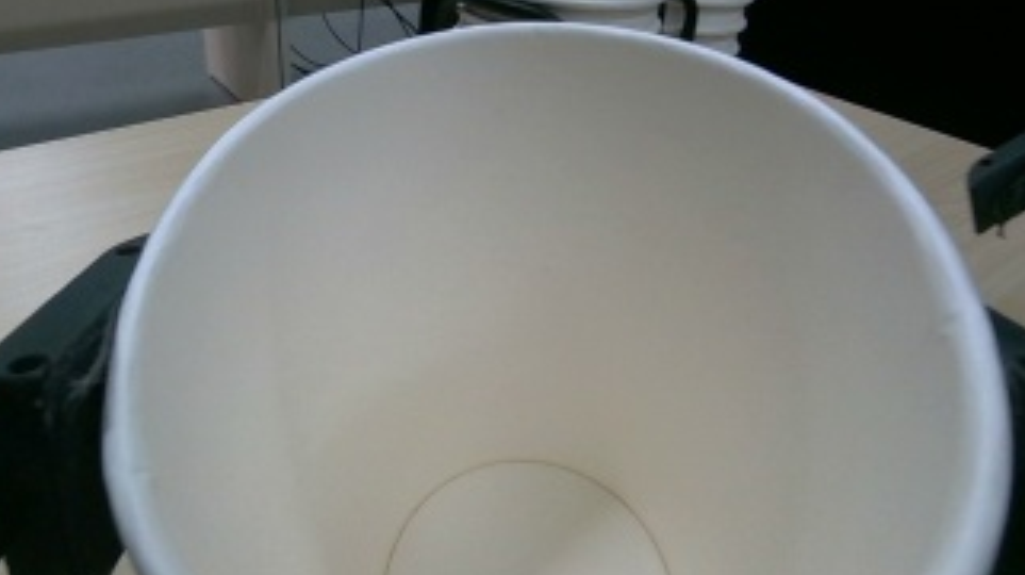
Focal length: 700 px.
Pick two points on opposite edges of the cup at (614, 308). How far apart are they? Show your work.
True size ~ 7.7 cm
Endpoints: (126, 308), (981, 308)
Apparent size = 981 - 126 = 855 px
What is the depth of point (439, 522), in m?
0.130
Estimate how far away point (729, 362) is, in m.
0.089
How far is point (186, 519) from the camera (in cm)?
6.2
